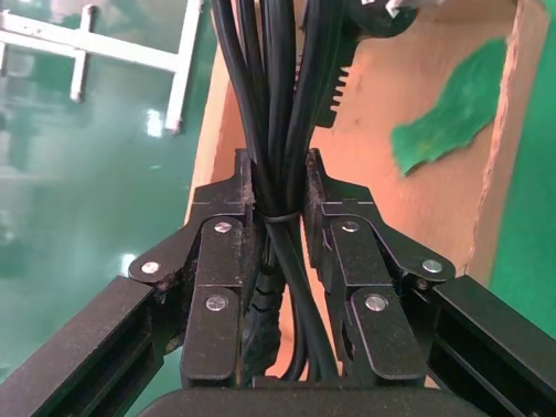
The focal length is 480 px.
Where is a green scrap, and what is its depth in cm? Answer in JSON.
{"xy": [448, 107], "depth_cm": 25.2}
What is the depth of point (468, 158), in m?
0.24
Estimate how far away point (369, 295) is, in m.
0.10
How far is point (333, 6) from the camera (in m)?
0.12
